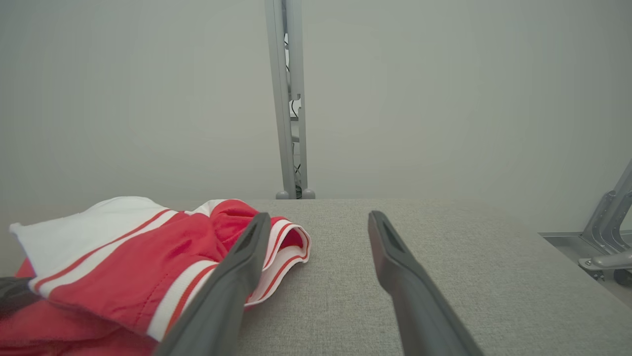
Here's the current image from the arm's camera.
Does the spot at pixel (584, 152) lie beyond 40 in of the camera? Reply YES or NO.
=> NO
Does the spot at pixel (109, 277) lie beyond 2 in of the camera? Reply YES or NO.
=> YES
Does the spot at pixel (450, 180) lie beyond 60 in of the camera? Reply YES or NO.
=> NO
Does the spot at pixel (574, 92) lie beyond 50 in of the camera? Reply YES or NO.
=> NO
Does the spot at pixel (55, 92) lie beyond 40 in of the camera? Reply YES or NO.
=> NO
